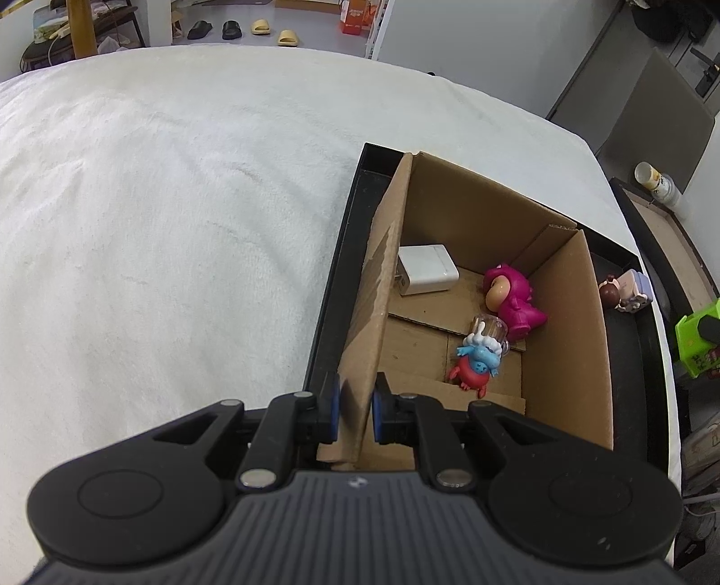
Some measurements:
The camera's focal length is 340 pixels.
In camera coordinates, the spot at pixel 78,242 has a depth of 23 centimeters.
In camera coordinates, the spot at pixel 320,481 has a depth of 6 centimeters.
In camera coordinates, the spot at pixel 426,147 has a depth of 39 centimeters.
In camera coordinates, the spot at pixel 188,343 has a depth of 22 centimeters.
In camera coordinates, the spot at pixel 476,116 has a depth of 47 centimeters.
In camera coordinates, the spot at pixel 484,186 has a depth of 21 centimeters.
